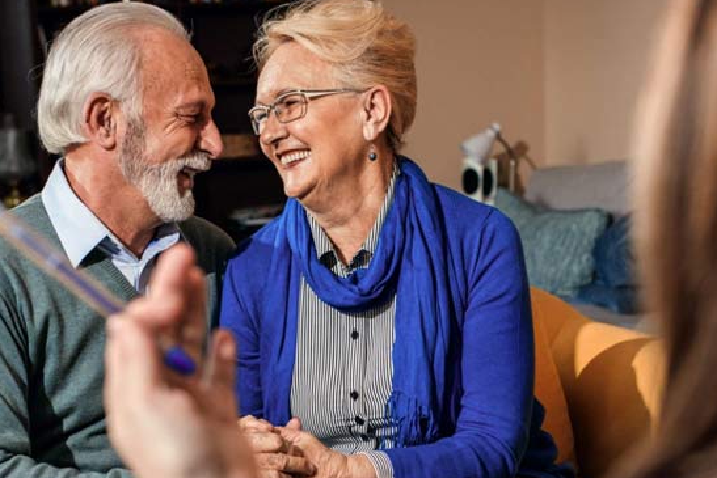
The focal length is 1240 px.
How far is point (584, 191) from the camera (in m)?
4.648
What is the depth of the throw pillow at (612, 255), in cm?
393.0
